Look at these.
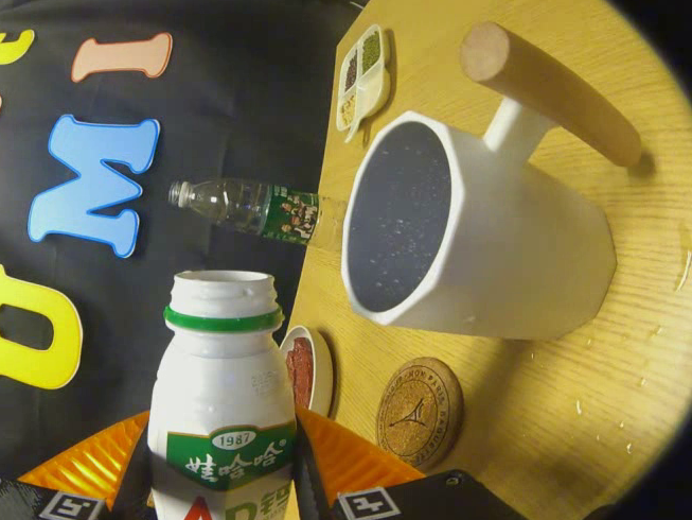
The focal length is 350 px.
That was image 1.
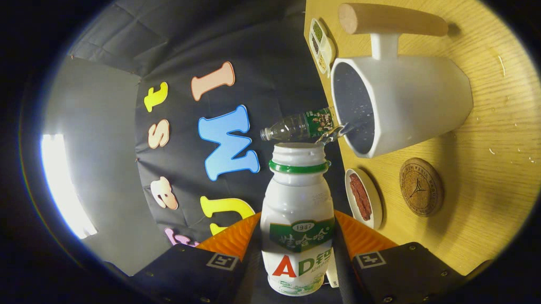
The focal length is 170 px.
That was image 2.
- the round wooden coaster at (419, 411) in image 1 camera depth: 21 cm
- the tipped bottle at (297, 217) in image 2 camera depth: 10 cm
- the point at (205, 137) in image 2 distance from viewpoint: 86 cm
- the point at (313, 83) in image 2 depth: 73 cm
